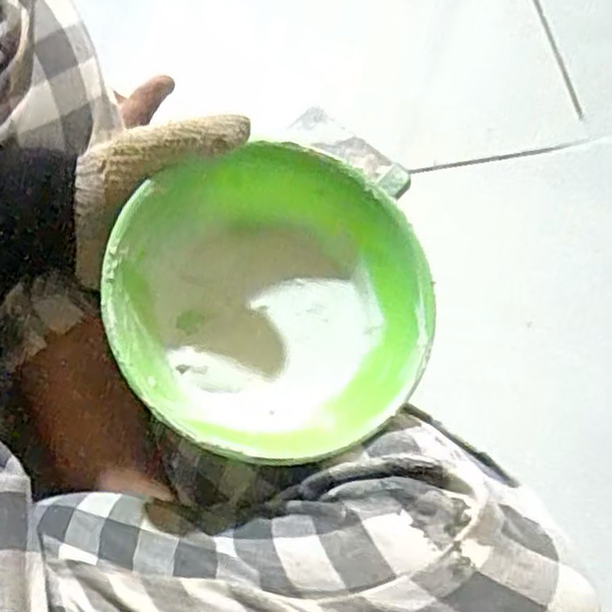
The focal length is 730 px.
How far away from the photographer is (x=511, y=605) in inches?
12.31

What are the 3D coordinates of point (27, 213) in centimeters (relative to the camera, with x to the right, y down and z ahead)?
(-15.7, -5.2, 40.6)

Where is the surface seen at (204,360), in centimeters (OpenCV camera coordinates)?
(-5.7, 3.0, 41.2)

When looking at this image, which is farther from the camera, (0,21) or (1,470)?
(0,21)

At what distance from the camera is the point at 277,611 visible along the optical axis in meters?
0.323

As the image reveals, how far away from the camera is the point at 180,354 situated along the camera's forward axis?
1.348ft

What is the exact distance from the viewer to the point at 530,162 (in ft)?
2.065

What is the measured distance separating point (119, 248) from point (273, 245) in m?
0.101

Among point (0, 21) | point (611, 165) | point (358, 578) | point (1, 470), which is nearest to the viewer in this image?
point (358, 578)

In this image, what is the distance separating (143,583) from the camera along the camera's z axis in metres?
0.347

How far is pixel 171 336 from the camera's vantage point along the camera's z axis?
1.376 feet

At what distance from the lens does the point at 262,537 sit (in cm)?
34.8

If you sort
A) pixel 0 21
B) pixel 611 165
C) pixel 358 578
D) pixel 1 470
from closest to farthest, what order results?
pixel 358 578
pixel 1 470
pixel 0 21
pixel 611 165

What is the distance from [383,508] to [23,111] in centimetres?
29.7

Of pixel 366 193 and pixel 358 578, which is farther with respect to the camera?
pixel 366 193

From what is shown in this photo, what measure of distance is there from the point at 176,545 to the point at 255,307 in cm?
14.0

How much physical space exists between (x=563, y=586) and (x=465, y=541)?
44mm

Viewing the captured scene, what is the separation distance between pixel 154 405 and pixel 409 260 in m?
0.160

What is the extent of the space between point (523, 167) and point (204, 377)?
1.183 ft

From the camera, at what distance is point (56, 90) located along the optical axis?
1.407 feet

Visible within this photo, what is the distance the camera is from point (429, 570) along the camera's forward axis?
320mm

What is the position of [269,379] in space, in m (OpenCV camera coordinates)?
(-0.021, 0.042, 0.416)

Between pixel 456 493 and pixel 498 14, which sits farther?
pixel 498 14
